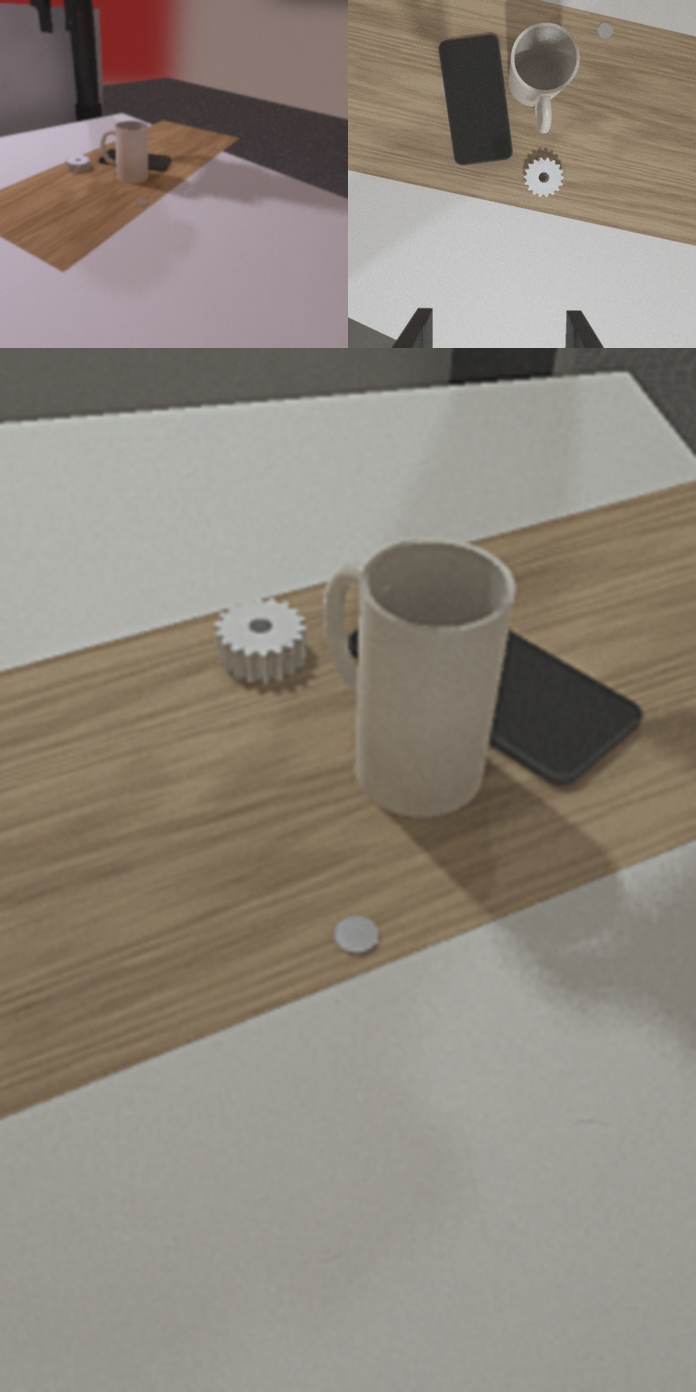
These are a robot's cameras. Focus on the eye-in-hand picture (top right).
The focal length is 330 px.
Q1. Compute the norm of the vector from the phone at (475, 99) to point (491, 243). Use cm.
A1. 18.9

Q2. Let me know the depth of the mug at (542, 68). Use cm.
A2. 42.0

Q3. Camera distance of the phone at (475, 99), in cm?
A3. 41.5

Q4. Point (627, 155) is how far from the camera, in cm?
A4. 44.1

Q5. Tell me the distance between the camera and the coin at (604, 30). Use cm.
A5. 42.3

